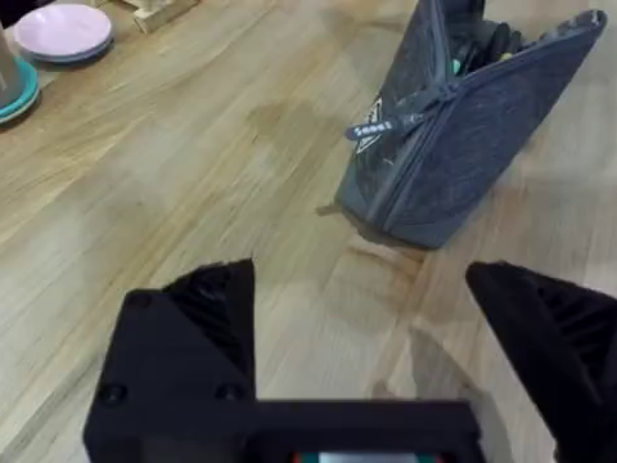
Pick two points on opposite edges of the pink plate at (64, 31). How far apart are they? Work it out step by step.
Real size ≈ 7.9 cm
Opposite edges: (14, 30), (111, 30)
Size in pixels = 111 - 14 = 97 px
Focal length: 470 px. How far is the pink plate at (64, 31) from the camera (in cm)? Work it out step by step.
Distance = focal length · real size / size in pixels = 470 · 7.9 / 97 = 38.3 cm
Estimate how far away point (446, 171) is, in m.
0.272
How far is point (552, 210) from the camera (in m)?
0.325
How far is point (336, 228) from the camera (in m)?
0.307
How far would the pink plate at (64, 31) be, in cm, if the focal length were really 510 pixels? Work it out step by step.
Distance = focal length · real size / size in pixels = 510 · 7.9 / 97 = 41.5 cm
